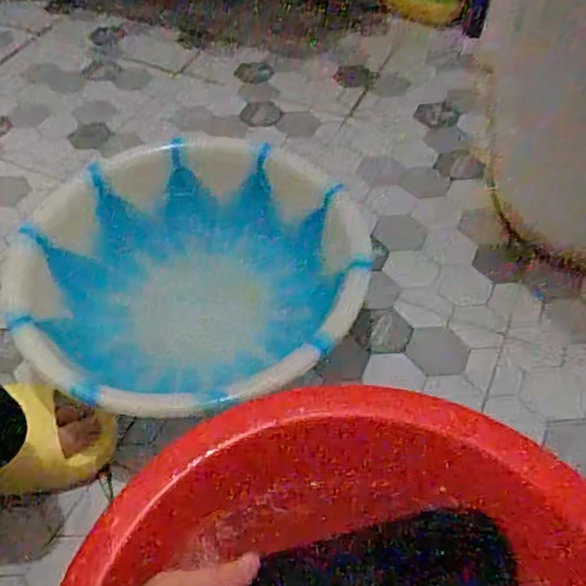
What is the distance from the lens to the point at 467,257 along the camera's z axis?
0.739m

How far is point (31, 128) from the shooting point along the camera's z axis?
890 mm

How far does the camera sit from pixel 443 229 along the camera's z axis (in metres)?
0.766

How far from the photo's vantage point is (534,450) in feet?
1.384

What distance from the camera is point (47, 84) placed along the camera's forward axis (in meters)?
0.978

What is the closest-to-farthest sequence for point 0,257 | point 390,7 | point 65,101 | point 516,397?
point 516,397 < point 0,257 < point 65,101 < point 390,7

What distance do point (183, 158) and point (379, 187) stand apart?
0.891 ft

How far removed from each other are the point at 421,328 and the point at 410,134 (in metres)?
0.351

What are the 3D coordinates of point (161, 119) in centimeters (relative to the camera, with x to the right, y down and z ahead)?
(-20.3, -26.6, 90.5)

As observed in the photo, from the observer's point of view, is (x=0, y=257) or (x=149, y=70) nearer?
(x=0, y=257)

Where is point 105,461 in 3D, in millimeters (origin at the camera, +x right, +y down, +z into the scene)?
(-175, 157, 543)

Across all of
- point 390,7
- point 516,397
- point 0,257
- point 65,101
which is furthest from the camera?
point 390,7

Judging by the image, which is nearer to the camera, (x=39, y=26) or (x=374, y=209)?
(x=374, y=209)

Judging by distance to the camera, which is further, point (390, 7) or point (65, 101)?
point (390, 7)

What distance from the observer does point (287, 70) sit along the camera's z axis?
99.6cm

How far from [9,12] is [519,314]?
3.141ft

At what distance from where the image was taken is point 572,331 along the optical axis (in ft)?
2.166

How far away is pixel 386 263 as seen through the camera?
71.2 centimetres

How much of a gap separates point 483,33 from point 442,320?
0.593 metres

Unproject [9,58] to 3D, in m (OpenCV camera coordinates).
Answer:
(-0.489, -0.404, 0.999)

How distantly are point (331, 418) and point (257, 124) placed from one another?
24.02 inches

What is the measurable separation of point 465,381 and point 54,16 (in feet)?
2.972

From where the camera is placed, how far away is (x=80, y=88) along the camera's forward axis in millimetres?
952
